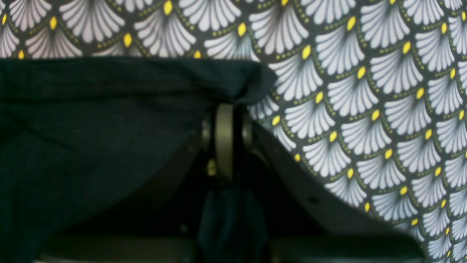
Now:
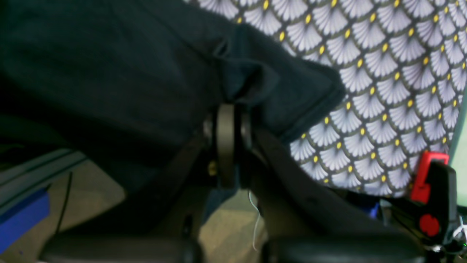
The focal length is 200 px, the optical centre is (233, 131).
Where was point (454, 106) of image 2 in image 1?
out of view
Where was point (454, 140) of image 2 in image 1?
out of view
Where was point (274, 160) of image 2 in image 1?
on the gripper
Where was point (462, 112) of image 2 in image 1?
out of view
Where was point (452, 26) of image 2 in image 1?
out of view
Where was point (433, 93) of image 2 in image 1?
out of view
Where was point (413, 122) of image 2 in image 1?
out of view
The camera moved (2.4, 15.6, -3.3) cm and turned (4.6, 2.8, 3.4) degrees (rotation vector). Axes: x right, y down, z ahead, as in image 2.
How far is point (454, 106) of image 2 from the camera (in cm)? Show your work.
In image 1: out of view, so can't triangulate
Depth by eye ~ 20.8 cm
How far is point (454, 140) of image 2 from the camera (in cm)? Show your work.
In image 1: out of view, so can't triangulate
Depth by eye ~ 21.8 cm
